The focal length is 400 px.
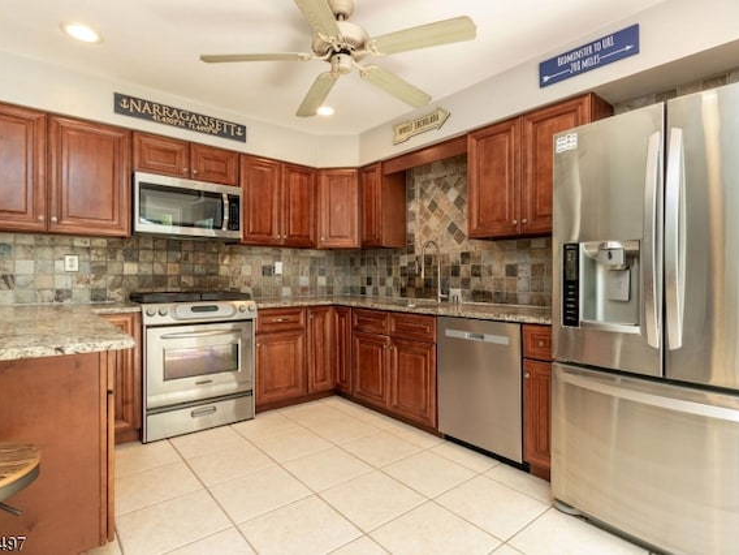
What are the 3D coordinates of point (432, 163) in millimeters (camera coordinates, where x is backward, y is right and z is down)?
(-3760, 586, -1059)

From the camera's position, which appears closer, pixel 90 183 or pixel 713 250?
pixel 713 250

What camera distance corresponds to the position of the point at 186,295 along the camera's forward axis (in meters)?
3.01

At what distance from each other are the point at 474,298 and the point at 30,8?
3.32 m

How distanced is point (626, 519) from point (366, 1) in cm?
265

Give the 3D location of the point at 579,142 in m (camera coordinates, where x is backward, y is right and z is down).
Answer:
(-1.88, 0.98, -0.63)

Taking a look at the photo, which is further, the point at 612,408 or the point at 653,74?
the point at 653,74

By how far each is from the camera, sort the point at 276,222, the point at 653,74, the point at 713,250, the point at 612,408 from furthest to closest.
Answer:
1. the point at 276,222
2. the point at 653,74
3. the point at 612,408
4. the point at 713,250

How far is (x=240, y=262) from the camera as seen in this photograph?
383 cm

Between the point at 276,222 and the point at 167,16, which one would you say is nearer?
the point at 167,16

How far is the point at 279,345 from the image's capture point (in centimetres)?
345

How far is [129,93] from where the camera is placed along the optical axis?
298 centimetres

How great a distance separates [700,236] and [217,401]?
10.1ft

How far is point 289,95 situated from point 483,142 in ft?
4.98

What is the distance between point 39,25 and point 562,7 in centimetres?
284

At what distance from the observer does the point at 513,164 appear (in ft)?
8.85

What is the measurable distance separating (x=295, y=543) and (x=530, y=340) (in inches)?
61.1

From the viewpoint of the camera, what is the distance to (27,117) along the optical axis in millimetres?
2647

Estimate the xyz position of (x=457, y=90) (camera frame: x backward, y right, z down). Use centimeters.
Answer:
(-302, 66, -140)

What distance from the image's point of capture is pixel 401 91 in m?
2.36

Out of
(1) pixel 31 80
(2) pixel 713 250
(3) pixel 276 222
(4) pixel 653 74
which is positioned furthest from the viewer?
(3) pixel 276 222

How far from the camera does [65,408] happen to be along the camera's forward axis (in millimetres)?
1440

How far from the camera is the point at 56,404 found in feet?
4.67
